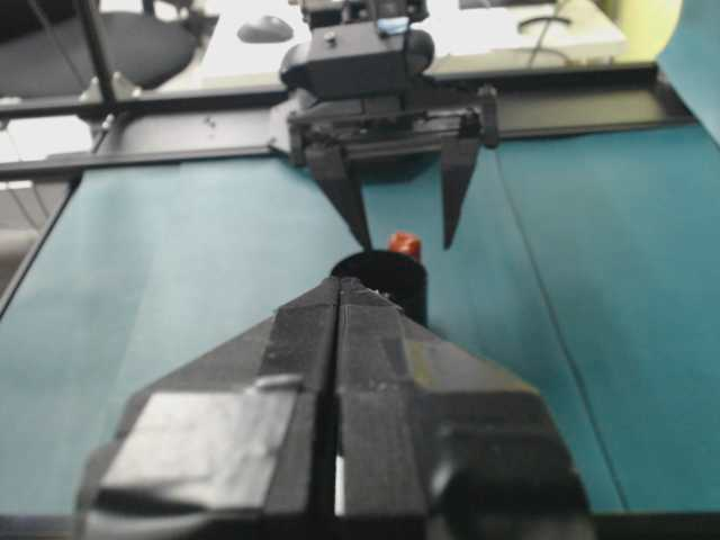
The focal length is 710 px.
[request] In this image, which is closer: the point at (479, 189) or the point at (62, 330)?
A. the point at (62, 330)
B. the point at (479, 189)
[reply] A
[request] closest to cam between the point at (39, 173) and the point at (165, 245)?
A. the point at (165, 245)
B. the point at (39, 173)
[reply] A
[request] Of the point at (448, 47) and the point at (507, 271), which one is farther from the camera?
A. the point at (448, 47)
B. the point at (507, 271)
[reply] A
[request] I'd like the distance from the camera to the point at (200, 19).
A. 150.8 cm
B. 241.8 cm
[reply] B
